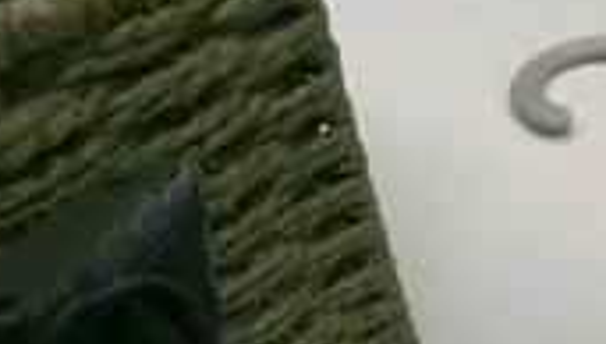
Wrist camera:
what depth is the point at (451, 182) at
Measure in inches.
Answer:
9.9 in
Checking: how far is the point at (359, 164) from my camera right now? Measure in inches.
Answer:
6.5 in
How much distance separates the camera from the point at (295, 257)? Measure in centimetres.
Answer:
16.5 cm
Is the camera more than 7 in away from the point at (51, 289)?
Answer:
no
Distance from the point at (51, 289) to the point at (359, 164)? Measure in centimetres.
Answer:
9.7 cm
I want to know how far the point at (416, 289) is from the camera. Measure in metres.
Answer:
0.219 m
